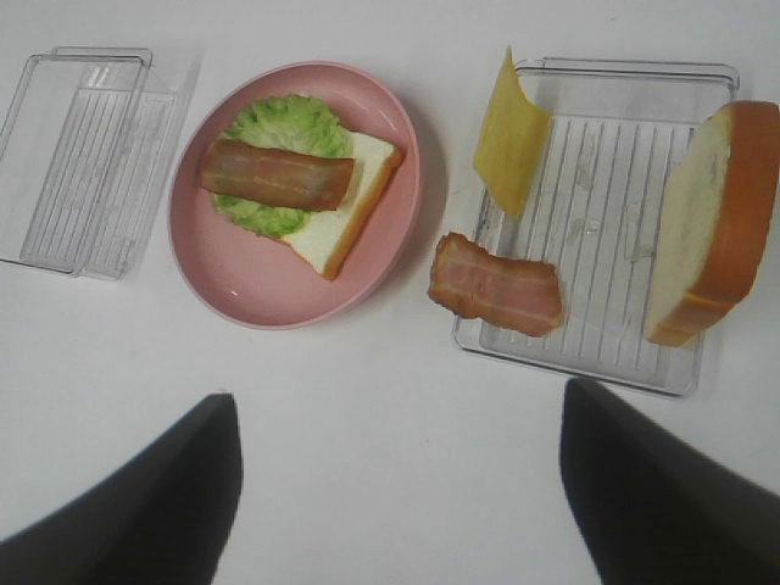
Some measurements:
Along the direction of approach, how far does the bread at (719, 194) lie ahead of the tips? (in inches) 5.9 inches
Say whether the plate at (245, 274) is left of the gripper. yep
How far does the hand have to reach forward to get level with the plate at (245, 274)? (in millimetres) 335 millimetres
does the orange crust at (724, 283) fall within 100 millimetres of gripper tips nope
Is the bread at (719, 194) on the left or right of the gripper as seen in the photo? right
